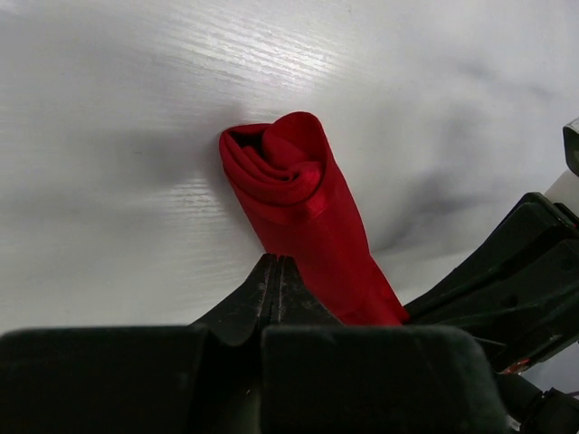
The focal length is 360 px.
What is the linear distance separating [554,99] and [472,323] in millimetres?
262

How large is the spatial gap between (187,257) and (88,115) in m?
0.09

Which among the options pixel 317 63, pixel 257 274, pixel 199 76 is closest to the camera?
pixel 257 274

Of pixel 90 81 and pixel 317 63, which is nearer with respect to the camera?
pixel 90 81

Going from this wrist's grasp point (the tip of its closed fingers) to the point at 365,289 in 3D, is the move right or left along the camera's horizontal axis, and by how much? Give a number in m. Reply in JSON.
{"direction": "right", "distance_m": 0.043}

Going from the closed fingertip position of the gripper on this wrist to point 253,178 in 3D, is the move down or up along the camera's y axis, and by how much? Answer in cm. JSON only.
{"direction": "up", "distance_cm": 3.5}

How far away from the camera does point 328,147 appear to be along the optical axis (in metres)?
0.16

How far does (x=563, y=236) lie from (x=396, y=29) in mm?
151

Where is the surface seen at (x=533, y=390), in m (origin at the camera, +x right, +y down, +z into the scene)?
(0.375, 0.261, 0.544)

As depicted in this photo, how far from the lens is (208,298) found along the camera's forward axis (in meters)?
0.21

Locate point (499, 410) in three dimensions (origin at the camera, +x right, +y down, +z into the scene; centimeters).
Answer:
(1.7, 1.6, 2.9)

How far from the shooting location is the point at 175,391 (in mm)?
32

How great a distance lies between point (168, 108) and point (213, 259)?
3.43 inches

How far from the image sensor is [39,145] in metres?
0.14

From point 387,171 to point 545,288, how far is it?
119 millimetres

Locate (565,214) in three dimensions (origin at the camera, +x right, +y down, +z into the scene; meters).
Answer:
(0.156, -0.004, 0.199)

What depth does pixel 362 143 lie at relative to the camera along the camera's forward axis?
9.06 inches

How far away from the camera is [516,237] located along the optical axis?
0.20m

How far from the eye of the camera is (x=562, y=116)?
1.182 ft

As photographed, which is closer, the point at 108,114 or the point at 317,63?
the point at 108,114

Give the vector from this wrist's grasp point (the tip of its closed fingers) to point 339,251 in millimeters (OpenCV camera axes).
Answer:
(28, -2, 15)

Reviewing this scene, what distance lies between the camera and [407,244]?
1.000 ft

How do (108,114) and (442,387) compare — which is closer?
(442,387)

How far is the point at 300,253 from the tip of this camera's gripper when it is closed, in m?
0.01

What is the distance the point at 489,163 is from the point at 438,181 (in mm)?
71

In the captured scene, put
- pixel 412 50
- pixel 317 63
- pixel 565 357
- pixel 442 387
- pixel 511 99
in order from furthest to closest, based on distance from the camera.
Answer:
pixel 565 357 → pixel 511 99 → pixel 412 50 → pixel 317 63 → pixel 442 387

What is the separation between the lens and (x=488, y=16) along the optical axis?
0.24m
